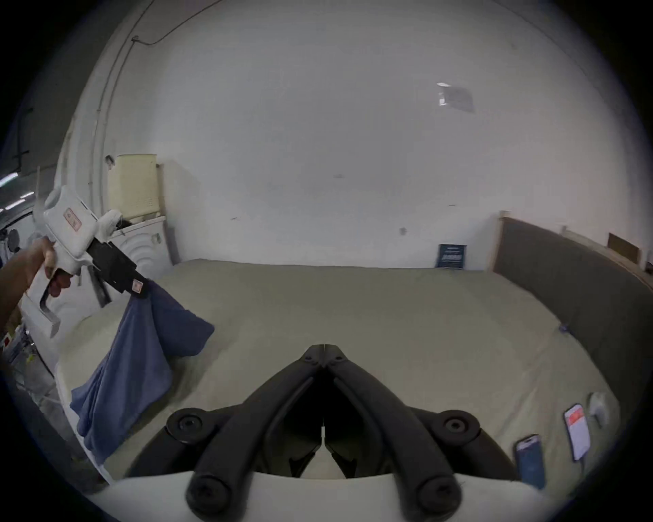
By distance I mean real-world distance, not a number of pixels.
Q: From the spot at [200, 167], how far is the spot at [427, 368]? A rough figure will do.
A: About 1528mm apart.
Q: How far away from the viewer does the spot at [427, 368] sit? A rough figure will do.
A: About 364mm from the camera.
Q: what's the gap in depth from the spot at [482, 294] to the spot at [200, 167]
A rough figure will do.
A: Roughly 381mm farther from the camera.
Q: Need the camera-distance difference: the spot at [213, 298] minus the spot at [351, 334]. A rough figure will do.
A: 188mm farther.
Q: depth from camera for the spot at [273, 312]
A rough figure will do.
A: 622mm from the camera.
Q: Where along the depth axis is the spot at [402, 176], counting from the camera? A rough figure will do.
A: Around 875mm.
